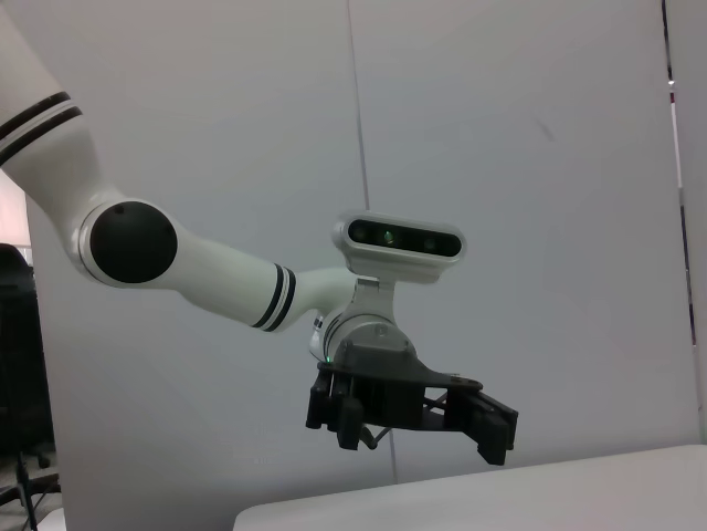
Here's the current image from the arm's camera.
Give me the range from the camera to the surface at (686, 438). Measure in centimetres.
About 92.1 cm.
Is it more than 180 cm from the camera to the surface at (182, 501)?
Nope.
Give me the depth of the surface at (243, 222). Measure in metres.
About 0.858 m.
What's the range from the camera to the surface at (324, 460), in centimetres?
About 88.5 cm.
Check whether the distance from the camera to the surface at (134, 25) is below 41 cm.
Nope.
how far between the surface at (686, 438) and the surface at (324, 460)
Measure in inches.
About 19.4 in.
